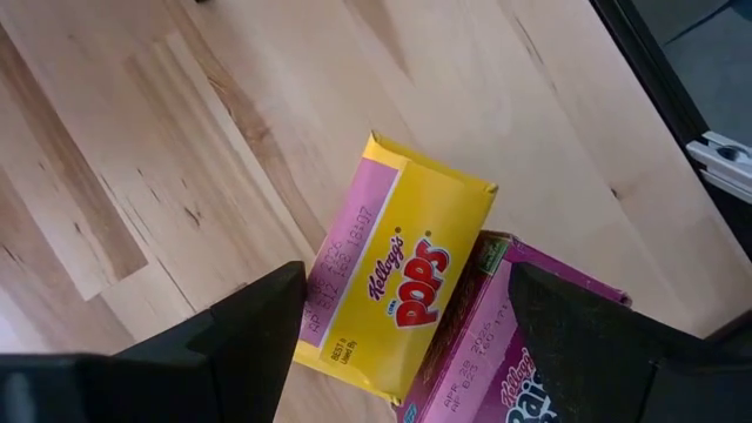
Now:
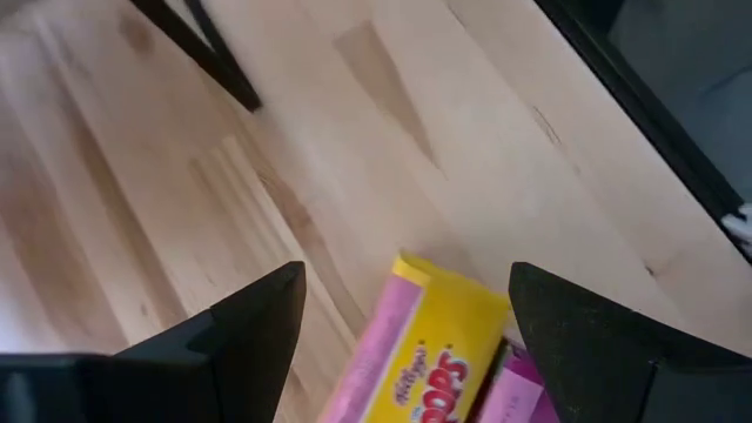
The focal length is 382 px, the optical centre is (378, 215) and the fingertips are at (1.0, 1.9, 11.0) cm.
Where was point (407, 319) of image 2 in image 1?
[381, 204]
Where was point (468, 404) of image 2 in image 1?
[448, 295]
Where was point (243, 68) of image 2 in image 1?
out of view
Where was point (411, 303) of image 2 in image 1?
[386, 187]
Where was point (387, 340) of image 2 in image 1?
[359, 230]
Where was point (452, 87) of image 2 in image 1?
out of view
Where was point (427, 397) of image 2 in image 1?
[404, 290]
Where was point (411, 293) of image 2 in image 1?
[385, 175]
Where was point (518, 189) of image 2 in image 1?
[493, 107]
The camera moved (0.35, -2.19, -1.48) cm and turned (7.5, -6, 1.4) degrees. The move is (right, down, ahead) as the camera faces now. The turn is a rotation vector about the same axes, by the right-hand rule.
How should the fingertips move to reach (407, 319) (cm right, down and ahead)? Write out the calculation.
Same point in image 1: (381, 204)
Lens distortion: small
Without the rotation = (381, 204) rotated by (-7.5, 6, -1.4) degrees = (422, 254)
Parallax in y = 254 - 319 = -65 px
Pixels from centre = 254 - 215 = 39 px
Depth = (focal length * move down - pixels from centre * move ahead) / parallax = (382 * (-2.19) - 39 * (-1.48)) / (-65) = (-836.58 - (-57.72)) / (-65) = -778.86 / (-65) = 12.0 cm
Right of the camera = (x - centre x) * depth / focal length = (407 - 378) * 12.0 / 382 = 0.9 cm
Down from the camera = (y - centre y) * depth / focal length = (319 - 215) * 12.0 / 382 = 3.3 cm
Offset = (right, down, depth) - fingertips = (0.9, 3.3, 12.0) - (1.0, 1.9, 11.0) = (-0.1, 1.4, 1.0) cm
Between the fingers? maybe
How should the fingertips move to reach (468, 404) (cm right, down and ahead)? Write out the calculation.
Same point in image 1: (448, 295)
Lens distortion: small
Without the rotation = (448, 295) rotated by (-7.5, 6, -1.4) degrees = (497, 350)
Parallax in y = 350 - 404 = -54 px
Pixels from centre = 350 - 215 = 135 px
Depth = (focal length * move down - pixels from centre * move ahead) / parallax = (382 * (-2.19) - 135 * (-1.48)) / (-54) = (-836.58 - (-199.8)) / (-54) = -636.78 / (-54) = 11.8 cm
Right of the camera = (x - centre x) * depth / focal length = (468 - 378) * 11.8 / 382 = 2.8 cm
Down from the camera = (y - centre y) * depth / focal length = (404 - 215) * 11.8 / 382 = 5.8 cm
Offset = (right, down, depth) - fingertips = (2.8, 5.8, 11.8) - (1.0, 1.9, 11.0) = (1.8, 3.9, 0.8) cm
Between the fingers? no
